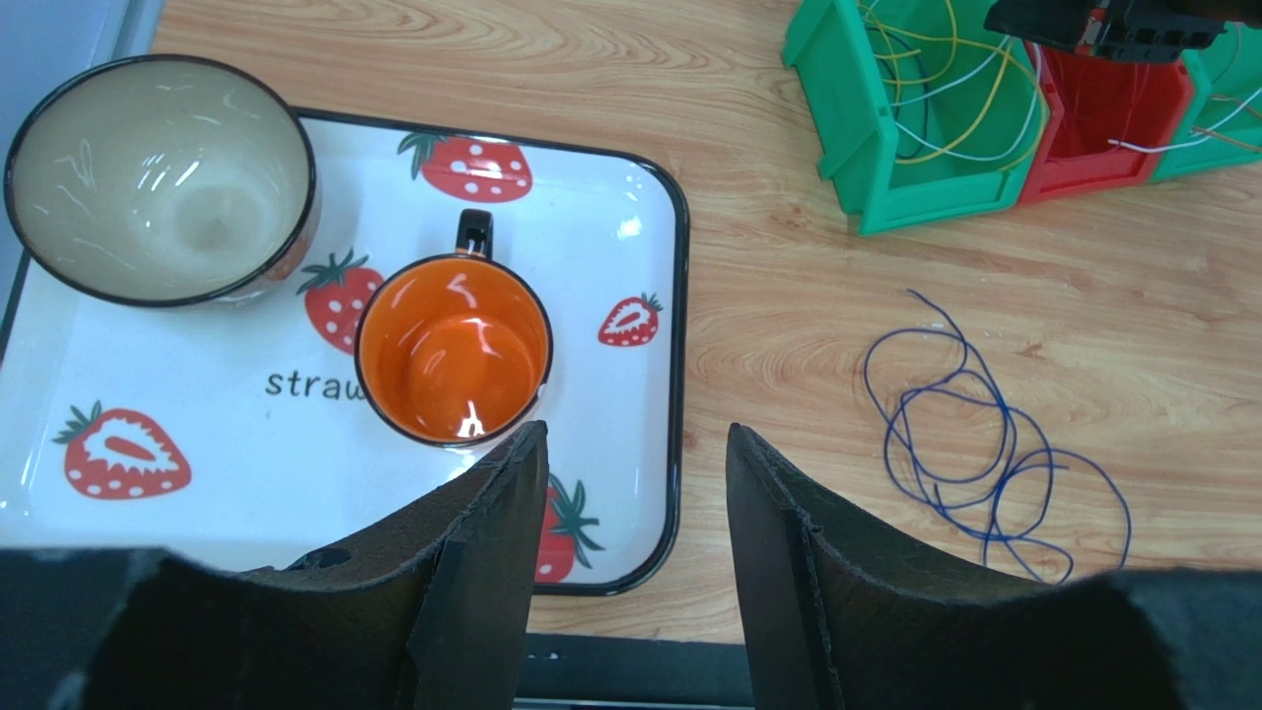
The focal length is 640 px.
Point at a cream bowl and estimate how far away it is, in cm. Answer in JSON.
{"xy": [164, 195], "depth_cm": 33.8}
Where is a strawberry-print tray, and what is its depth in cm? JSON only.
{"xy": [199, 442], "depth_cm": 33.9}
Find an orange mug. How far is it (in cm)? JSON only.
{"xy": [454, 343], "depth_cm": 36.3}
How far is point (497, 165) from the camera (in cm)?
39.9
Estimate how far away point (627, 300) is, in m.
0.398
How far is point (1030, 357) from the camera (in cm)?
44.8
